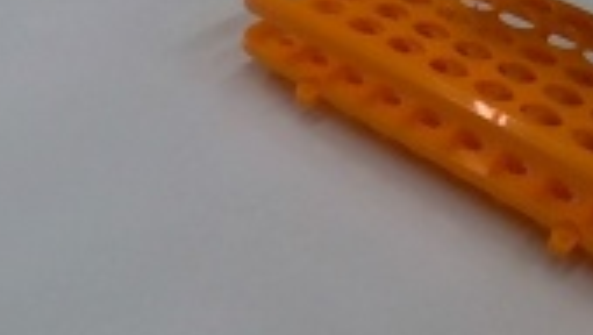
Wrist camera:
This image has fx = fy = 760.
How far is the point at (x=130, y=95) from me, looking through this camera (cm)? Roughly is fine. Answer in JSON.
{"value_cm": 38}
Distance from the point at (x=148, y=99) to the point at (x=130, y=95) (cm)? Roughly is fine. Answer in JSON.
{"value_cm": 1}
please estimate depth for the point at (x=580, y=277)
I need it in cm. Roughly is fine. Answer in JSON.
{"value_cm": 32}
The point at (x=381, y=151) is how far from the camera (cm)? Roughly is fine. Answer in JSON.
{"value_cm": 37}
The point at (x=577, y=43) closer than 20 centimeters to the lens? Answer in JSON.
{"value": false}
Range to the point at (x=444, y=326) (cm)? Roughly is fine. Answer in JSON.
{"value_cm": 29}
